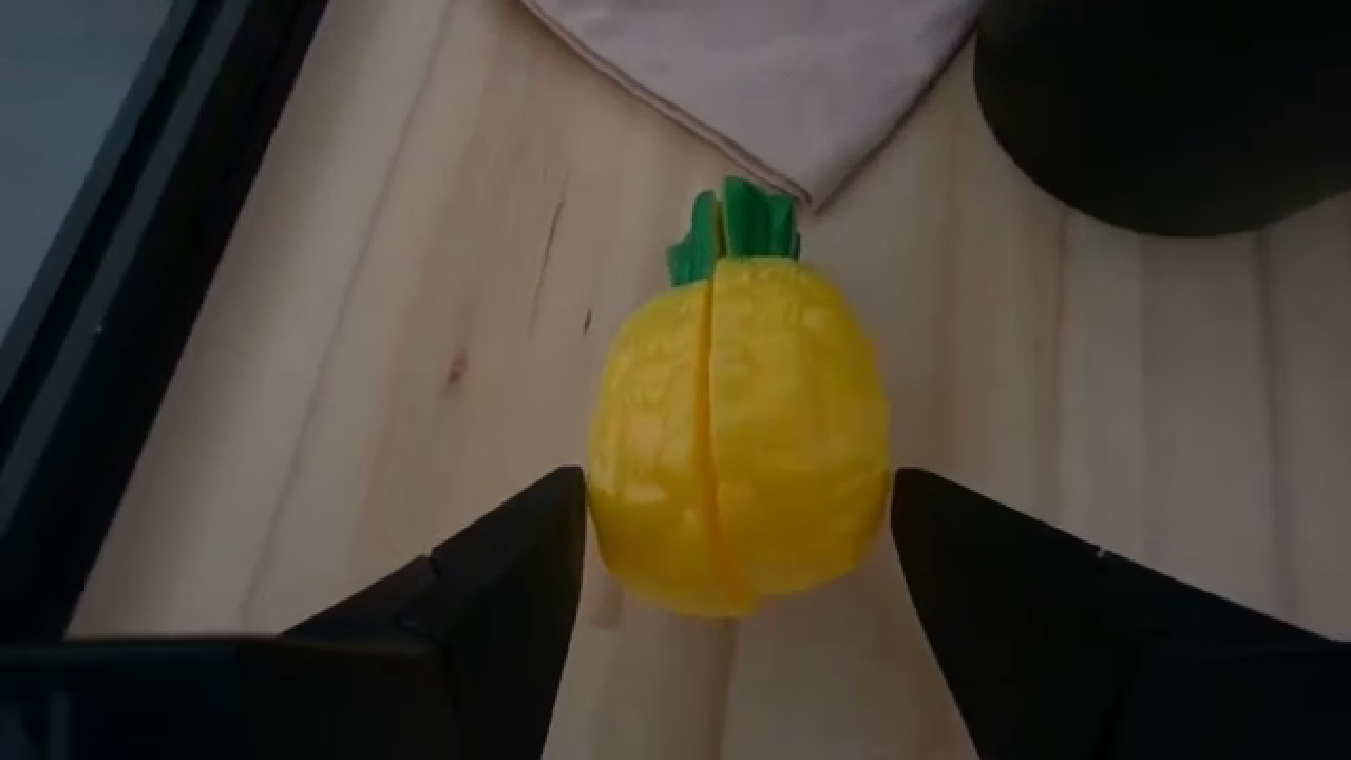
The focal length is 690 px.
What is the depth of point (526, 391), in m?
0.139
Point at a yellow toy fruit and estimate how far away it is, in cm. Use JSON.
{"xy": [739, 425], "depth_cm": 9.2}
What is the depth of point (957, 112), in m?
0.151
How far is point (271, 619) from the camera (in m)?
0.129
